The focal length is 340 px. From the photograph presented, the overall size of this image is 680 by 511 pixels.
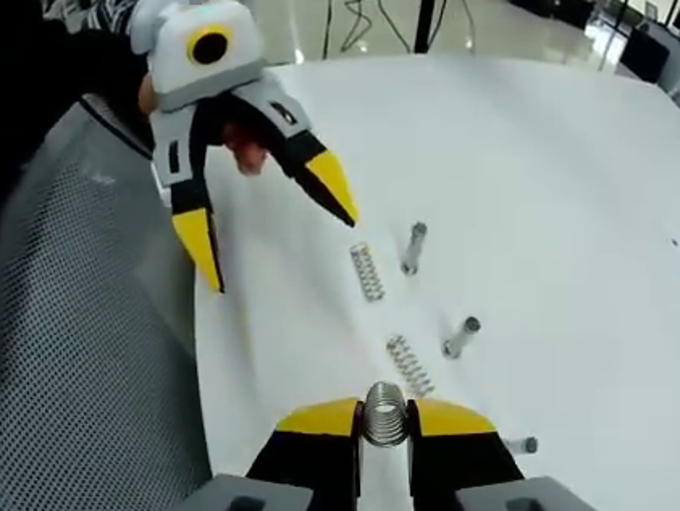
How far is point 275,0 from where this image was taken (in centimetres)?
269.5

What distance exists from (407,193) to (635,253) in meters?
0.299

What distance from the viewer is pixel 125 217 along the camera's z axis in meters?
0.260

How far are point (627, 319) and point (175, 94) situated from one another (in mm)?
443

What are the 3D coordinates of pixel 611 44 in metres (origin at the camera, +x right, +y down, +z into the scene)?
(3.685, -2.977, 2.928)

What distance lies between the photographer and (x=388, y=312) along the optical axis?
281 millimetres

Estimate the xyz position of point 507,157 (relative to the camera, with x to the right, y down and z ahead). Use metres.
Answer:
(0.214, -0.127, 0.391)

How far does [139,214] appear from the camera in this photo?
279 mm

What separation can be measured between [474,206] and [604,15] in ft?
18.337

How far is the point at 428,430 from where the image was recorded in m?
0.083

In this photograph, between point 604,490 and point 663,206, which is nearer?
point 604,490

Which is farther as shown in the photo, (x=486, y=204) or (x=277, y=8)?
(x=277, y=8)

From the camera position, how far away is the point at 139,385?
225mm

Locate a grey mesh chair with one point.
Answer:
(88, 353)

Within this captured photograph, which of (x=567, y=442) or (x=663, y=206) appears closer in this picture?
(x=567, y=442)

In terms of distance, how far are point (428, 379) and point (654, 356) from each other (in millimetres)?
258

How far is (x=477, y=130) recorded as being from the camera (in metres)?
0.422

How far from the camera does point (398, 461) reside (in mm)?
214
